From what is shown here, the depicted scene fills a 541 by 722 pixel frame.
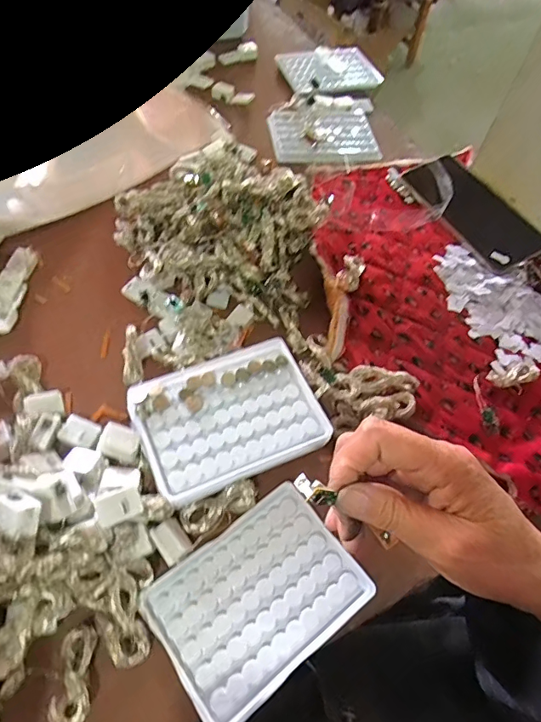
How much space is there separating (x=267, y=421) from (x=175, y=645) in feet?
0.513

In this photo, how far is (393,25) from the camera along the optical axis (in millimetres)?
2054

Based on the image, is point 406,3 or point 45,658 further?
point 406,3

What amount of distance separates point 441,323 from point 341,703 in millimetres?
330

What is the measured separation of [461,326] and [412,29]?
84.88 inches

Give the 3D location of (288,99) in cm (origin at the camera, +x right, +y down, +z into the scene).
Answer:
(2.4, -34.6, 64.1)

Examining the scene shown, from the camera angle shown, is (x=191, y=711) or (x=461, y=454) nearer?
(x=461, y=454)

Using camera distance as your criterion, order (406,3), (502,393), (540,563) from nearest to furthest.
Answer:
(540,563), (502,393), (406,3)

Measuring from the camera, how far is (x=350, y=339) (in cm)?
43.3

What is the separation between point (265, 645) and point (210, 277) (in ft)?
0.962

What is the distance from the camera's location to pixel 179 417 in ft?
1.183

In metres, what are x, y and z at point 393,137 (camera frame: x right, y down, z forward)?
(0.158, -0.288, 0.624)

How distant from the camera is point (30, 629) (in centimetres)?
27.2

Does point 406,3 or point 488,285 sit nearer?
point 488,285

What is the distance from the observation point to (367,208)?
53.9cm

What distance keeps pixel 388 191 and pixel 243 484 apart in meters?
0.381

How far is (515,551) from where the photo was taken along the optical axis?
0.244m

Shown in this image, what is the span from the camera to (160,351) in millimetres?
412

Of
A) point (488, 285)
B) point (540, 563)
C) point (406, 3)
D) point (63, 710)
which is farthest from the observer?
point (406, 3)

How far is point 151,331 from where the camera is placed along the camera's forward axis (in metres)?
0.427

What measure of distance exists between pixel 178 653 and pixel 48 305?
305mm

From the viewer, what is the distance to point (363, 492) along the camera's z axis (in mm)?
258

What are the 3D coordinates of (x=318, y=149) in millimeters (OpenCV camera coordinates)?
(58, -254, 582)
